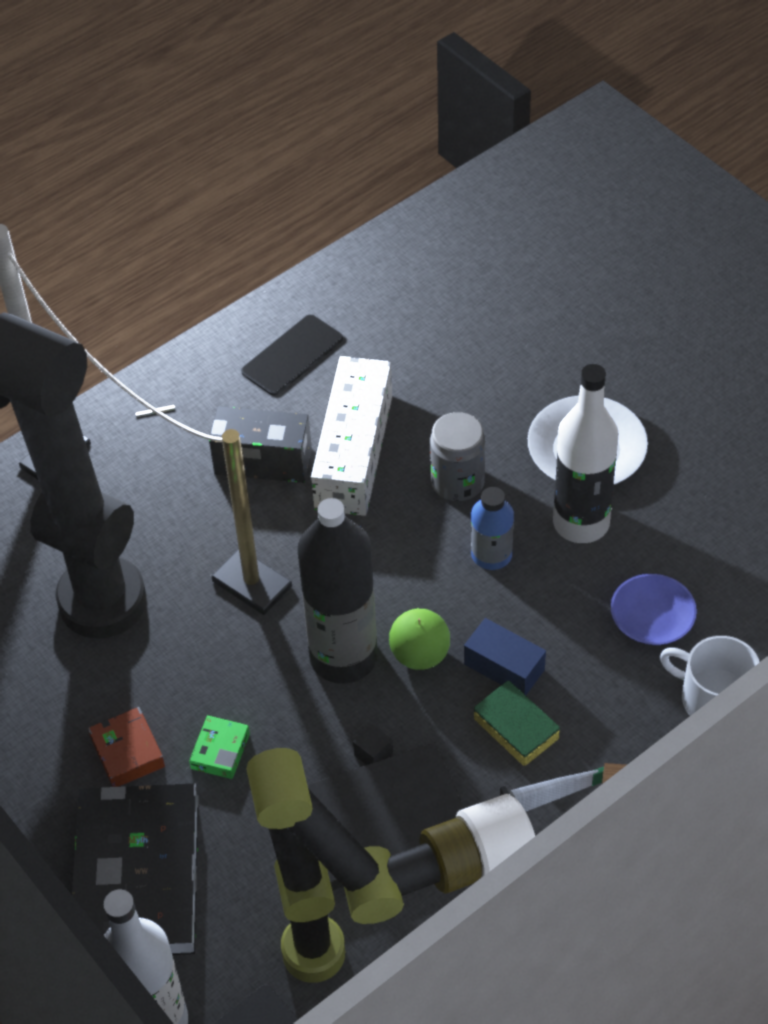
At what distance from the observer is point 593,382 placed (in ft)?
7.93

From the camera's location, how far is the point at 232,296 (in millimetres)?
3771

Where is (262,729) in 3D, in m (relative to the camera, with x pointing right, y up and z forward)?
(-0.152, -0.272, 2.486)

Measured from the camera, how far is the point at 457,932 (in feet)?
5.54

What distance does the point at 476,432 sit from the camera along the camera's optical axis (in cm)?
261.9

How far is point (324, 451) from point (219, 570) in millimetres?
213

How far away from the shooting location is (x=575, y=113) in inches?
123.83

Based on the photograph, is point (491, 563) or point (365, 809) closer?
point (365, 809)

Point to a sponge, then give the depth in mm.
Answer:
[516, 723], 2449 mm

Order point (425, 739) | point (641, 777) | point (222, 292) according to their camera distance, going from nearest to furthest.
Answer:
point (641, 777)
point (425, 739)
point (222, 292)

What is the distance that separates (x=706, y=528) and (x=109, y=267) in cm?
159.4

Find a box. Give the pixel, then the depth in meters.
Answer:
[353, 434], 2.673 meters

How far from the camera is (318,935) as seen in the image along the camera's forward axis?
2.22 m

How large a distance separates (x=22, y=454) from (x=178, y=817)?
0.64 m

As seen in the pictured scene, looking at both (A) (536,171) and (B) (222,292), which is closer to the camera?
(A) (536,171)

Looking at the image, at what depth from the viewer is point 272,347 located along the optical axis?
2.86 metres

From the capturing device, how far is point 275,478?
8.919ft

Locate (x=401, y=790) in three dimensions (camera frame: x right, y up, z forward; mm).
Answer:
(21, -336, 2402)

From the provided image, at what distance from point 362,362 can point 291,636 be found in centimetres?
41.9
